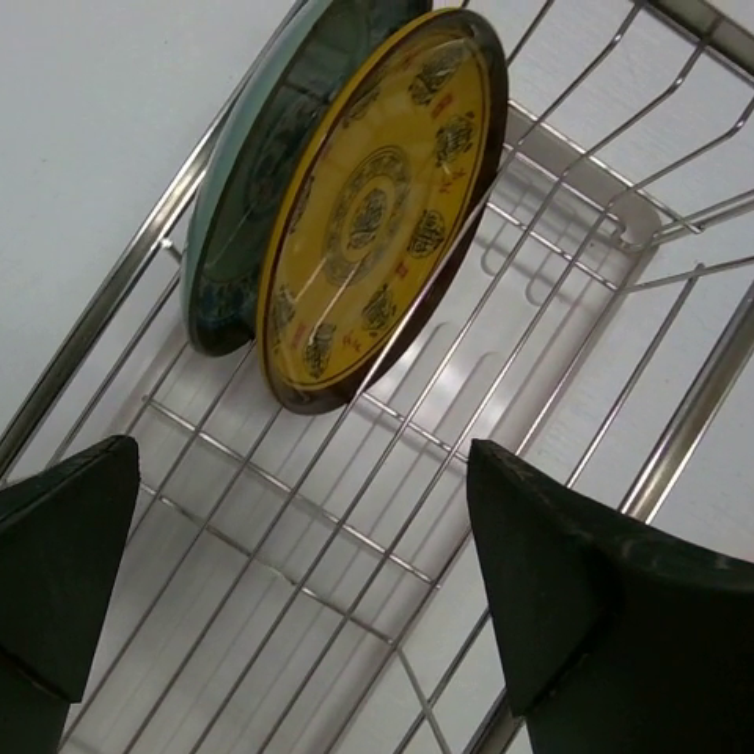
[request] what's the side-to-side gap from the fingers to the top plate at x=330, y=35
[reply] Right 0.7 cm.
[request] Teleop check — nudging the hand 5 cm forward, would it still be short of the rack at x=299, y=608?
A. Yes
B. No
[reply] B
[request] How far is it, along the gripper's heading, from the fingertips to the top plate at x=330, y=35?
A. 9.1 cm
B. 3.2 cm
C. 1.9 cm
D. 5.4 cm
[reply] A
